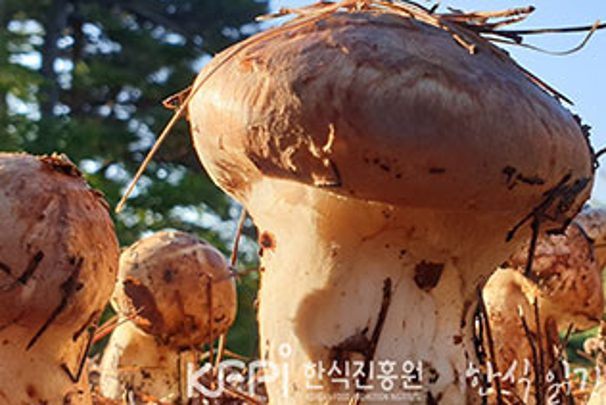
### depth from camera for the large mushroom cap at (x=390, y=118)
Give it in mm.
223

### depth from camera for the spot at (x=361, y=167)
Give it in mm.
226

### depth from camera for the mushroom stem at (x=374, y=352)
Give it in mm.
242

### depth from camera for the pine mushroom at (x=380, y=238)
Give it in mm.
245

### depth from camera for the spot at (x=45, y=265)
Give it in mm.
238

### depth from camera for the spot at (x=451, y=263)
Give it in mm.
252

